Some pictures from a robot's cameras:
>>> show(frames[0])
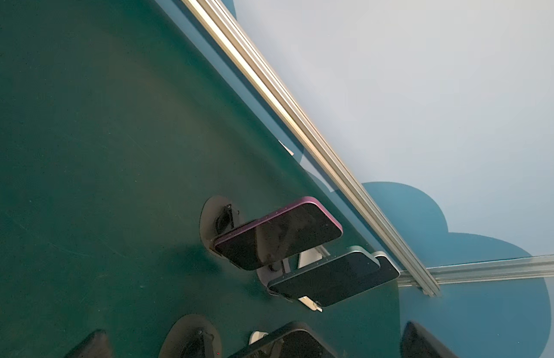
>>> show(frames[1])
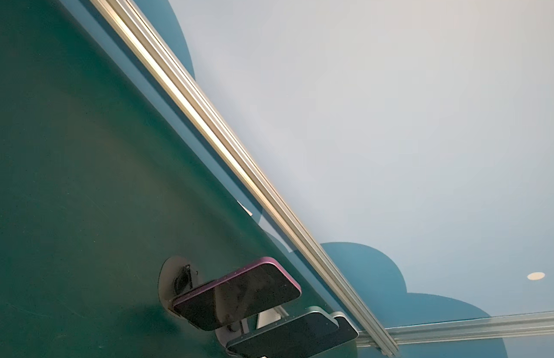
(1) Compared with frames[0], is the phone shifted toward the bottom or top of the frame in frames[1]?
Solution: Bottom.
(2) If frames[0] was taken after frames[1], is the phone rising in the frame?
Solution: Yes.
